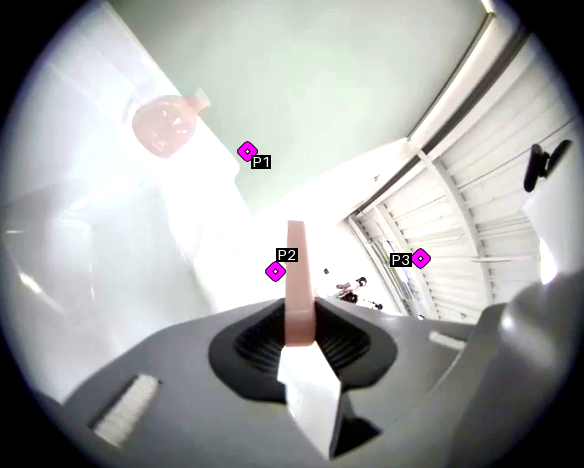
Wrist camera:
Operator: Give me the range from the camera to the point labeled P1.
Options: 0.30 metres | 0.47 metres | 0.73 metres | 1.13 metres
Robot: 0.47 metres
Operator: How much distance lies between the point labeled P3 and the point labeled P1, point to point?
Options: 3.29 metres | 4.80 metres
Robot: 3.29 metres
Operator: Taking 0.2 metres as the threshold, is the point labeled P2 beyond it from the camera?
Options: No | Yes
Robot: Yes
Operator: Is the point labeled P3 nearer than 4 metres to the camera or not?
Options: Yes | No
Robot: Yes
